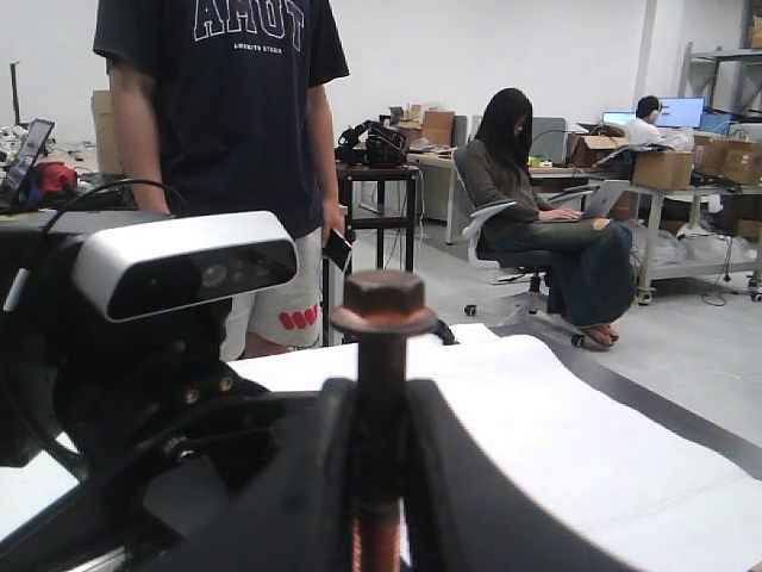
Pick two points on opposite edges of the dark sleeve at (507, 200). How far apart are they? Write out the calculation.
True span ~ 46.0 cm
Edges: (462, 167), (534, 220)
Span in pixels = sqrt((534 - 462)**2 + (220 - 167)**2) = 89 px
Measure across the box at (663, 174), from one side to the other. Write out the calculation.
True span ~ 20.9 cm
Edges: (663, 151), (663, 188)
Span in pixels = 188 - 151 = 37 px
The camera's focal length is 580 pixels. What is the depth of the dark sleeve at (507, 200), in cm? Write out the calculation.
Distance from the camera = focal length * true span / span in pixels = 580 * 46.0 / 89 = 299.8 cm
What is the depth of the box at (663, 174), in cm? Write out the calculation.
Distance from the camera = focal length * true span / span in pixels = 580 * 20.9 / 37 = 327.6 cm
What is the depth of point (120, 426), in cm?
20.4
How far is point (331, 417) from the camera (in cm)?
9.7
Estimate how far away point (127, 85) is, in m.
1.117
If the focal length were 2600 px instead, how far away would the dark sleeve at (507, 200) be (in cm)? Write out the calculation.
Distance from the camera = focal length * true span / span in pixels = 2600 * 46.0 / 89 = 1343.8 cm
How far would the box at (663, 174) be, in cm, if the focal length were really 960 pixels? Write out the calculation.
Distance from the camera = focal length * true span / span in pixels = 960 * 20.9 / 37 = 542.3 cm
